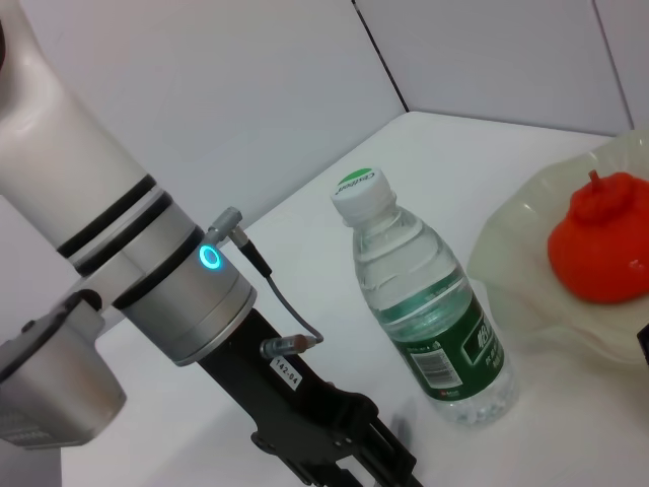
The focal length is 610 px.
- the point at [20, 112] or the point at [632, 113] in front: the point at [20, 112]
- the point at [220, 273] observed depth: 0.320 metres
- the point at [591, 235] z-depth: 0.404 metres
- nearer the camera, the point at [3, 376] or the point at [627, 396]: the point at [3, 376]
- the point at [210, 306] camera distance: 0.313 metres
